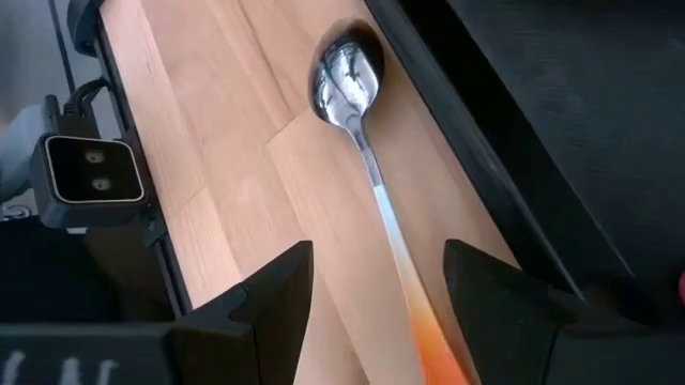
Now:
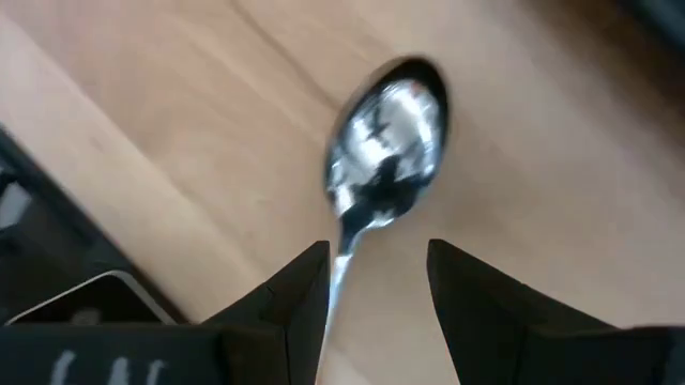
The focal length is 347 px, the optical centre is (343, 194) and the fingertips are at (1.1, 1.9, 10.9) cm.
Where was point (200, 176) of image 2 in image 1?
[189, 96]
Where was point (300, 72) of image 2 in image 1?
[254, 36]
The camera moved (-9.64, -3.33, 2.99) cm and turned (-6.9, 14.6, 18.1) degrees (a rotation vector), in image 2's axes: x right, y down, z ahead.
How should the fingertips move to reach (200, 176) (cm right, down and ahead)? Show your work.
Same point in image 1: (189, 96)
Lens distortion: small
Without the rotation = (189, 96) rotated by (6.9, -14.6, -18.1) degrees = (21, 108)
Parallax in x = 21 − 200 = -179 px
Pixels from centre = 21 − 343 = -322 px
Depth = (focal length × move right − pixels from centre × move ahead) ÷ parallax = (347 × (-9.64) − (-322) × 2.99) ÷ (-179) = (-3345.08 − (-962.78)) ÷ (-179) = -2382.3 ÷ (-179) = 13.3 cm
Right of the camera = (x − centre x) × depth ÷ focal length = (200 − 343) × 13.3 ÷ 347 = -5.5 cm
Down from the camera = (y − centre y) × depth ÷ focal length = (176 − 194) × 13.3 ÷ 347 = -0.7 cm
Offset = (right, down, depth) − fingertips = (-5.5, -0.7, 13.3) − (1.1, 1.9, 10.9) = (-6.6, -2.6, 2.4) cm
Between the fingers? no
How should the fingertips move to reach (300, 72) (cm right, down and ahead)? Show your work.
Same point in image 1: (254, 36)
Lens distortion: small
Without the rotation = (254, 36) rotated by (6.9, -14.6, -18.1) degrees = (78, 17)
Parallax in x = 78 − 300 = -222 px
Pixels from centre = 78 − 343 = -265 px
Depth = (focal length × move right − pixels from centre × move ahead) ÷ parallax = (347 × (-9.64) − (-265) × 2.99) ÷ (-222) = (-3345.08 − (-792.35)) ÷ (-222) = -2552.73 ÷ (-222) = 11.5 cm
Right of the camera = (x − centre x) × depth ÷ focal length = (300 − 343) × 11.5 ÷ 347 = -1.4 cm
Down from the camera = (y − centre y) × depth ÷ focal length = (72 − 194) × 11.5 ÷ 347 = -4.0 cm
Offset = (right, down, depth) − fingertips = (-1.4, -4.0, 11.5) − (1.1, 1.9, 10.9) = (-2.5, -5.9, 0.6) cm
Between the fingers? no
